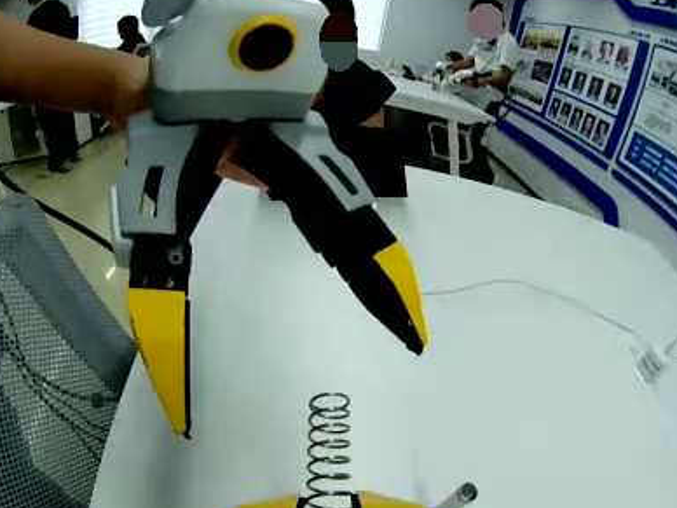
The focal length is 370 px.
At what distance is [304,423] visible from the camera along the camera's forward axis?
0.789ft

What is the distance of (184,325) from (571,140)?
11.531 ft

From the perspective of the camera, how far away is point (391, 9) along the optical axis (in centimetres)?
365.6

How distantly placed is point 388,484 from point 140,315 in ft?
0.632

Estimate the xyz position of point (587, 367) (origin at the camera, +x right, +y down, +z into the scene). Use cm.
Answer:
(28.7, 11.5, 33.8)

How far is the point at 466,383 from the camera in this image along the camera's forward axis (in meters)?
0.296

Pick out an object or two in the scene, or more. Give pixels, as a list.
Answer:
- spring (328, 449)

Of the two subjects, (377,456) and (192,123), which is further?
(377,456)

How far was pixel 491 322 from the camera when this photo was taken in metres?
0.372

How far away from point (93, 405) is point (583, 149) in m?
3.403

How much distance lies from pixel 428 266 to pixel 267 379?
0.253 m

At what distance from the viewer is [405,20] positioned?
3726 mm

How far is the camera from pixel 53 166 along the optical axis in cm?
235.9

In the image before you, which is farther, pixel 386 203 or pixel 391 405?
pixel 386 203

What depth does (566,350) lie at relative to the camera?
14.00 inches

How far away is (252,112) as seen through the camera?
159mm

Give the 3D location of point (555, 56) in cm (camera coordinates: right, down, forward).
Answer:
(211.3, -208.2, 282.1)

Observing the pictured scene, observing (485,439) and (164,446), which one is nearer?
(164,446)
